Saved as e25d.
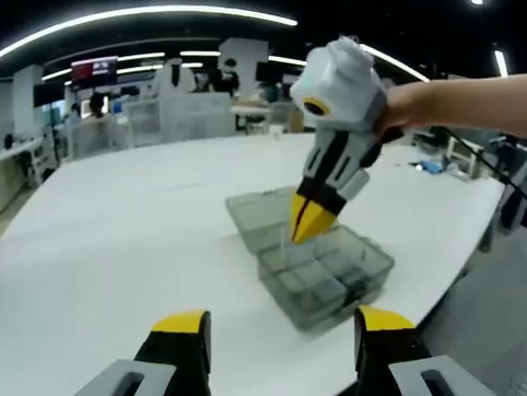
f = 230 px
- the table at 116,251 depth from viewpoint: 342 mm
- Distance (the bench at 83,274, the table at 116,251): 77 mm
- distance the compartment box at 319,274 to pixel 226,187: 364 mm
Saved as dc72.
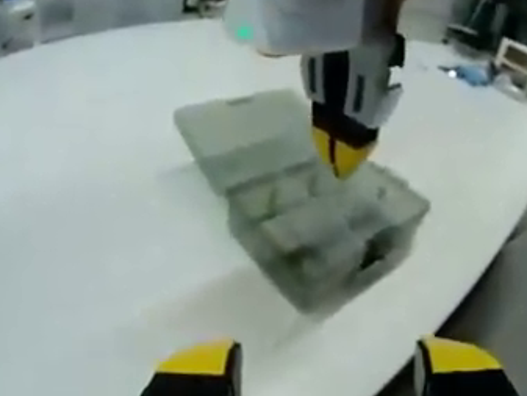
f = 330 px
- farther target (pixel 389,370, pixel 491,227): Pixel 491,227
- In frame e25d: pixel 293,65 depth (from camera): 4857 mm
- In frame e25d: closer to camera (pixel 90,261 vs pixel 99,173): Pixel 90,261
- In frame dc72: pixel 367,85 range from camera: 188 mm
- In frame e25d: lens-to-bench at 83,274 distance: 281 mm
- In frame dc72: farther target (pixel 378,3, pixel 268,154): Pixel 268,154
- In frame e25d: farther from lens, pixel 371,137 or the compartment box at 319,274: The compartment box at 319,274
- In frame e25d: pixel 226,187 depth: 608 mm
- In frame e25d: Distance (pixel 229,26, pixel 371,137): 5700 mm
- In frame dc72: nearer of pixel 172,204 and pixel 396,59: Pixel 396,59
